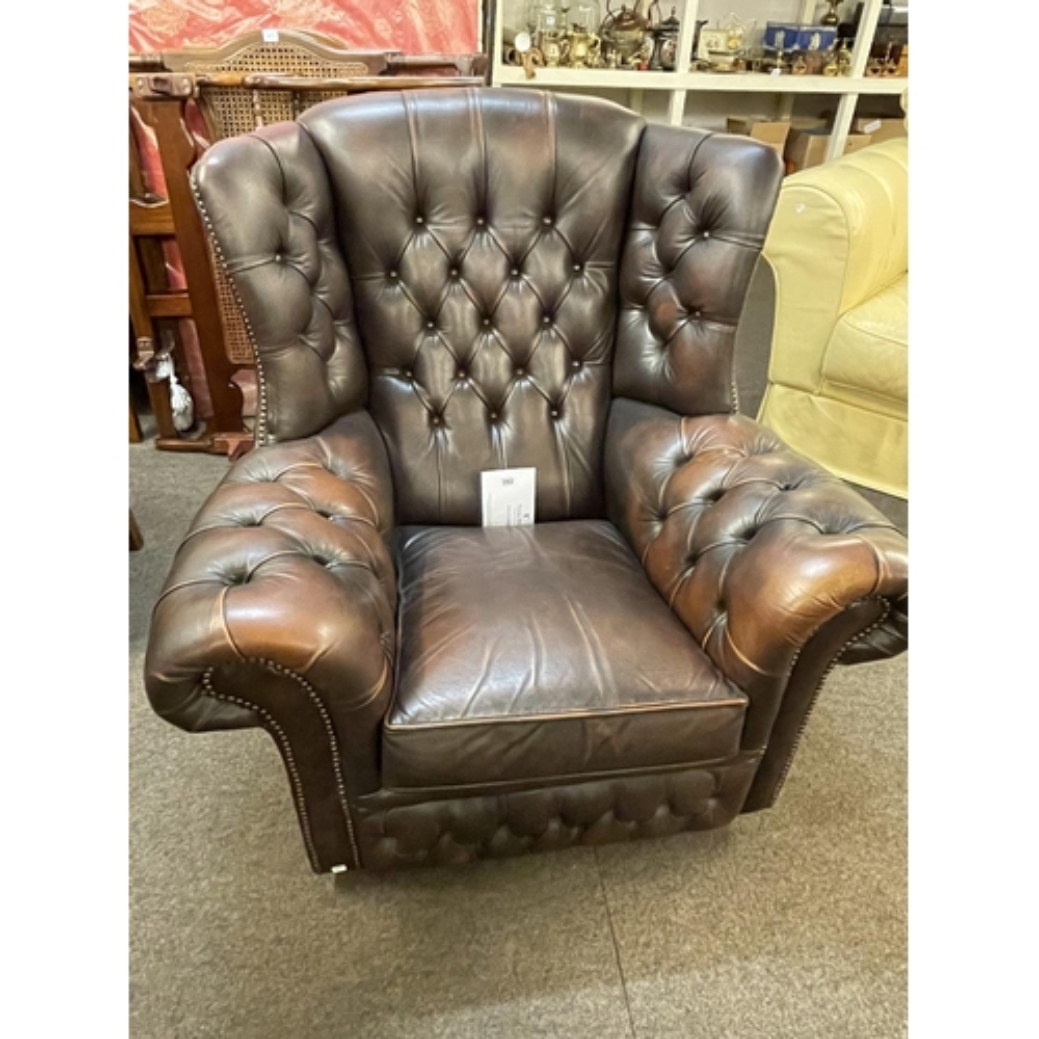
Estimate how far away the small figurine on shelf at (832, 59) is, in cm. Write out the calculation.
Endpoints: (838, 42), (832, 76)
True size ≈ 13.5 cm
Apparent size = √((838 − 832)² + (76 − 42)²) = 35 px
Focal length ≈ 760 px
Distance = focal length × true size ÷ apparent size = 760 × 13.5 ÷ 35 = 293.1 cm
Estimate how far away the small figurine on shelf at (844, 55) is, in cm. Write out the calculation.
Endpoints: (845, 39), (842, 75)
True size ≈ 14.2 cm
Apparent size = √((845 − 842)² + (75 − 39)²) = 36 px
Distance = focal length × true size ÷ apparent size = 760 × 14.2 ÷ 36 = 299.8 cm
